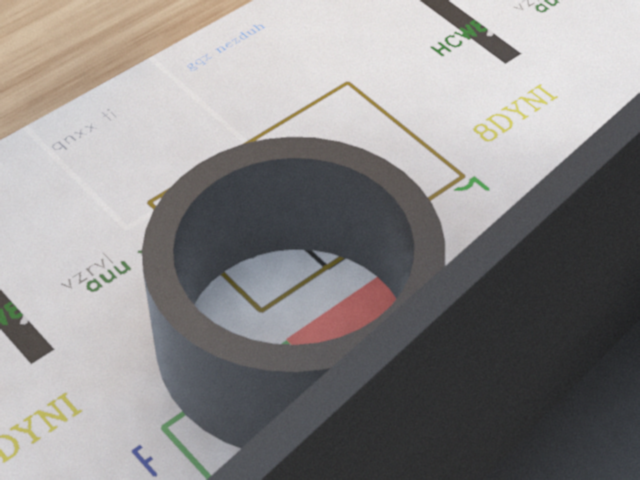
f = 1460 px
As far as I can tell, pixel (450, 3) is 60 cm from the camera.
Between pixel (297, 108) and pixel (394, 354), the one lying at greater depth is pixel (297, 108).
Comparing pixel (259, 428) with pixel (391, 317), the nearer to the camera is pixel (391, 317).
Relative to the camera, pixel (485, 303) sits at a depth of 37 cm.
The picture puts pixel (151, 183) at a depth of 54 cm.
